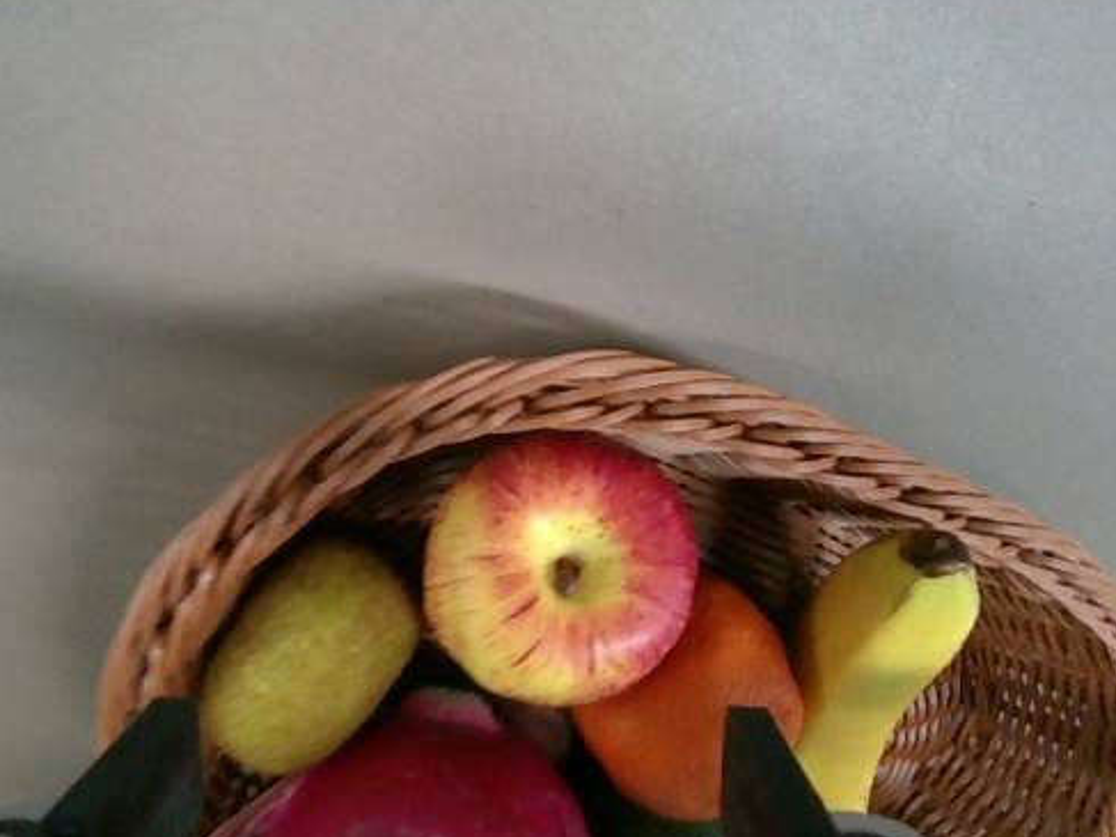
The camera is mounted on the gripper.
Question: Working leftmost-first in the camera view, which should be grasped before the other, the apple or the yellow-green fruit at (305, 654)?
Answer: the yellow-green fruit

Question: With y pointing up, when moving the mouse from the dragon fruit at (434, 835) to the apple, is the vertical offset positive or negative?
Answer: positive

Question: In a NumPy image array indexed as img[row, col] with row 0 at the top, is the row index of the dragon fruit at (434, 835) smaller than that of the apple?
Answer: no

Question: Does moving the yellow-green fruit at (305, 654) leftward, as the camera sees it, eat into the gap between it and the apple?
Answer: no

